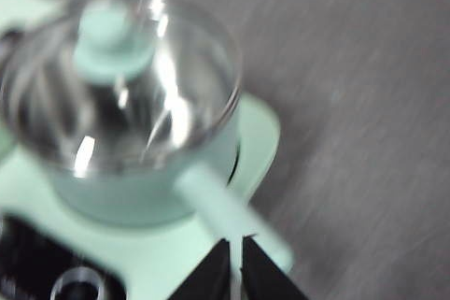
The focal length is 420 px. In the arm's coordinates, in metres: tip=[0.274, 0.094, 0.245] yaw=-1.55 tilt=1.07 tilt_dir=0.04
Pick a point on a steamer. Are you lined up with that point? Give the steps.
Steamer: at (153, 181)
Spot straight below the gripper: below the picture
Offset right in the picture ≈ -0.051 m
Offset up in the picture ≈ 0.090 m
Picture right, in the arm's axes = (cos(yaw), sin(yaw)) = (cos(-1.55), sin(-1.55)) = (0.021, -1.000)
Picture up, in the arm's axes = (-sin(yaw), cos(yaw)) = (1.000, 0.021)
Move = offset right × picture right + offset up × picture up = -0.051 × (0.021, -1.000) + 0.090 × (1.000, 0.021) = (0.089, 0.053) m
Goal = tip + move = (0.274, 0.094) + (0.089, 0.053) = (0.363, 0.147) m
Length of the move = √(0.089² + 0.053²) = 0.104 m
Lined up (within 0.02 m)? 0.104 ≥ 0.02, so no
